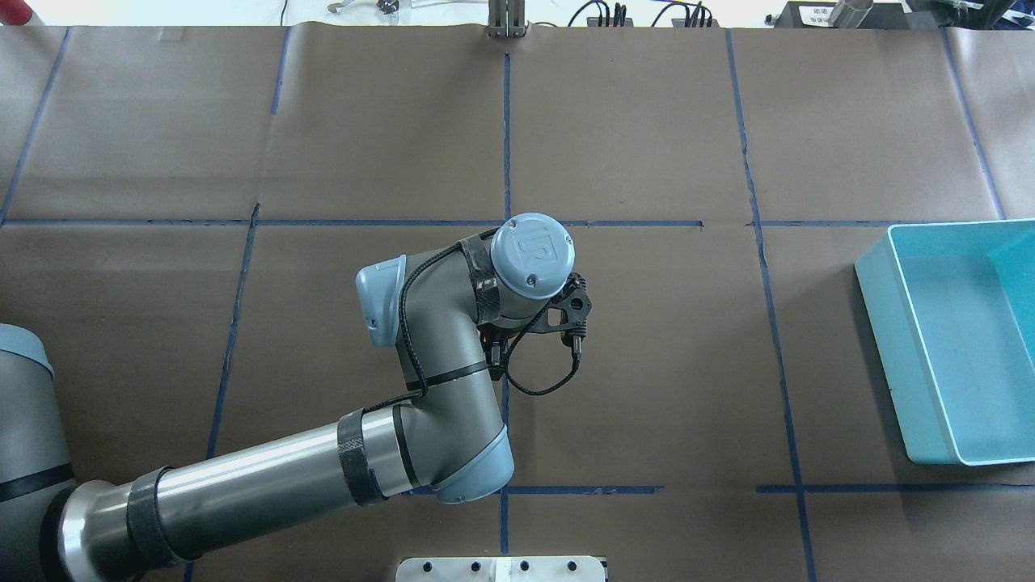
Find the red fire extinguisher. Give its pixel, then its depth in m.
(12, 12), 1.141 m
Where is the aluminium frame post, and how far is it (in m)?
(505, 18), 0.992 m
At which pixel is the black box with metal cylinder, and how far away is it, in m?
(815, 14), 1.097 m
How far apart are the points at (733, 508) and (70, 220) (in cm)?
108.3
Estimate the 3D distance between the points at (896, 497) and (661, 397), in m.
0.333
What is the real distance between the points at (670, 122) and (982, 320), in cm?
55.9
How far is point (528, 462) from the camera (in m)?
0.764
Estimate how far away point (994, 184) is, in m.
0.933
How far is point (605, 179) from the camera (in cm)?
93.1
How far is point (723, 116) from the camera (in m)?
0.974
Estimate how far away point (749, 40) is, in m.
1.030
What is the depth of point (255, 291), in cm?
85.5
